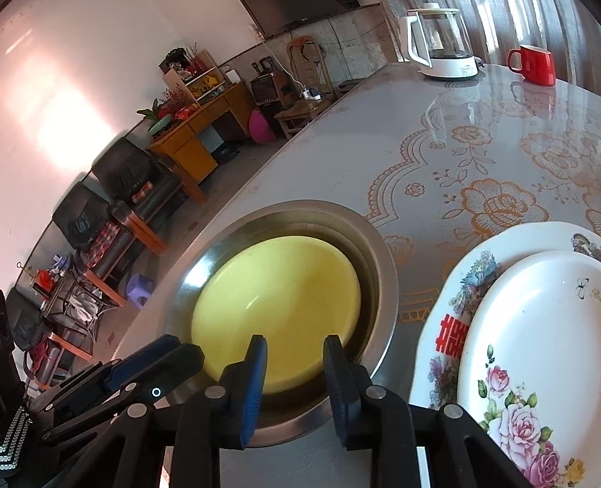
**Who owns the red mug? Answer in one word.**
Unknown

**what is distance between the yellow bowl at (283,298) and the steel basin at (380,273)
[cm] Number only.**
8.0

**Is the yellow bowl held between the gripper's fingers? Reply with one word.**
No

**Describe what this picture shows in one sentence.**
A black gripper reaches toward a yellow bowl inside a metal basin on a patterned table, with floral dishes, a glass kettle and a red mug nearby and chairs and a desk in the background.

**How far back from the lens is the larger patterned plate at (448,316) in cm? Number only.**
11.3

**depth of the steel basin at (380,273)
[cm] Number only.**
13.0

